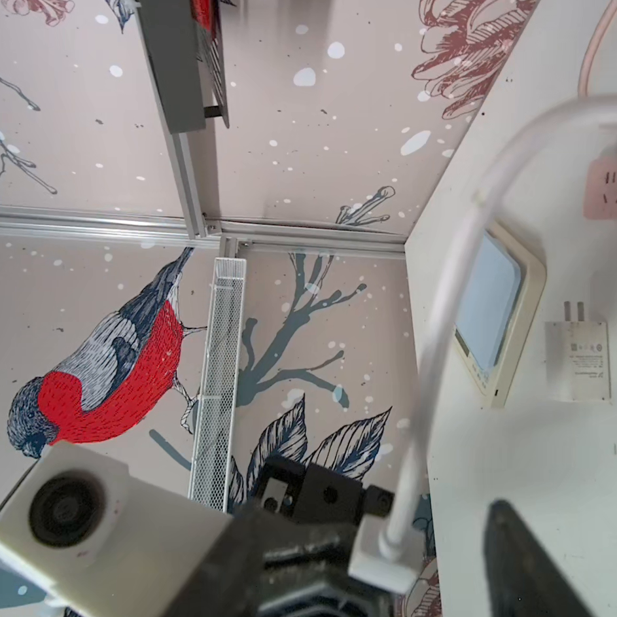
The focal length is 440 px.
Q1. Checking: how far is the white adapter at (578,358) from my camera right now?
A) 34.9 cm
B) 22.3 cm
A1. A

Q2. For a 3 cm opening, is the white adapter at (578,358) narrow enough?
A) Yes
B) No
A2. B

